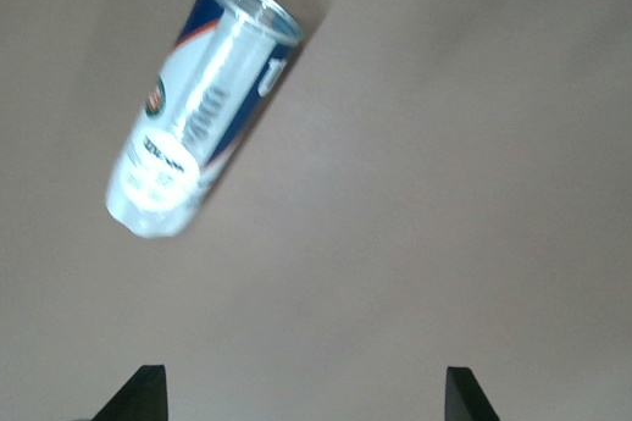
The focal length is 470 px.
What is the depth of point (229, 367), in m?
0.533
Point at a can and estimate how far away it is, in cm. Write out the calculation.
Pixel: (238, 38)
Edge pixels: (152, 89), (242, 134)
Apparent size = √((242 - 152)² + (134 - 89)²) = 101 px
True size ≈ 7.0 cm
Distance from the camera = focal length × true size / apparent size = 470 × 7.0 / 101 = 32.6 cm
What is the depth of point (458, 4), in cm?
33.1
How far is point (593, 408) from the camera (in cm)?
45.3
